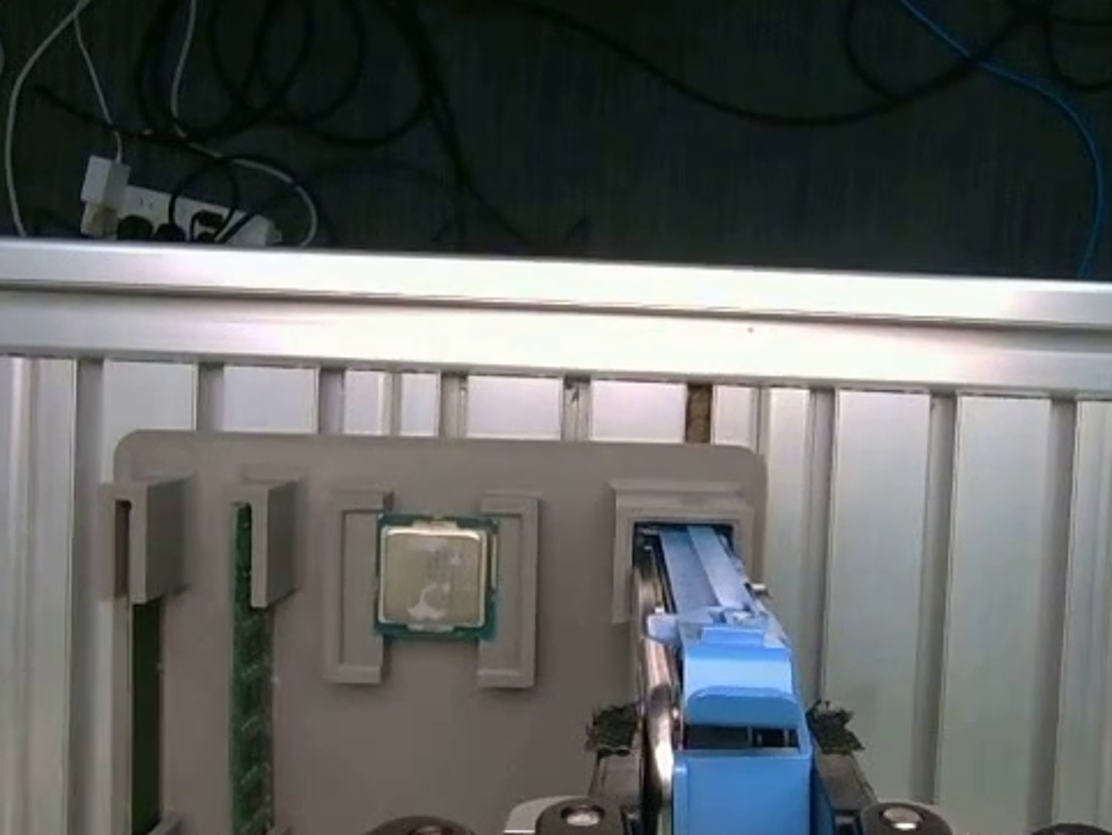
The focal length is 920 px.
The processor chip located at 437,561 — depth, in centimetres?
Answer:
27.6 cm
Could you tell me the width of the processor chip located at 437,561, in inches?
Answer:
1.4 in
